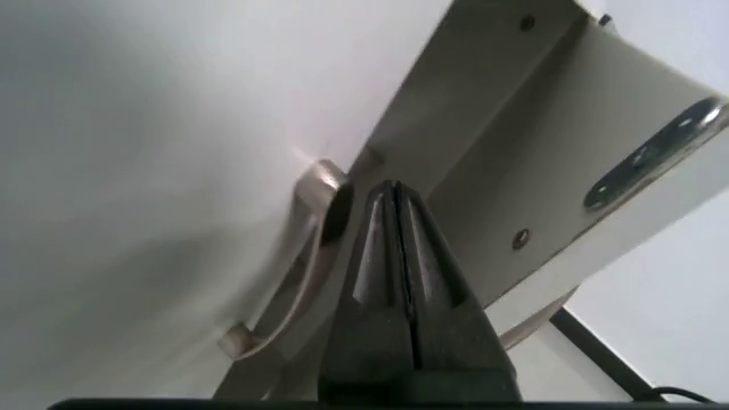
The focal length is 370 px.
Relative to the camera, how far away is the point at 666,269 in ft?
3.365

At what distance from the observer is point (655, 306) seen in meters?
0.992

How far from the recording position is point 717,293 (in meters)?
0.922
